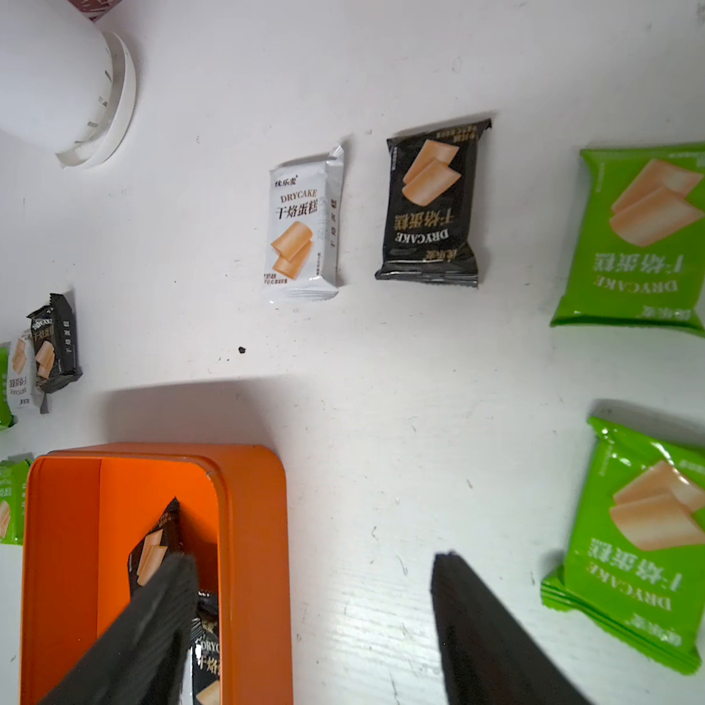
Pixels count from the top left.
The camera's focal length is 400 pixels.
Does the part of the orange box at (98, 493) lie within pixel columns 0 to width / 2? Return JSON.
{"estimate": "yes"}
If the gripper pulled the black packet at (427, 253) sideways toward itself, which way would the black packet at (427, 253) slide, left or right, from the camera's view? Return JSON.
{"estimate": "left"}
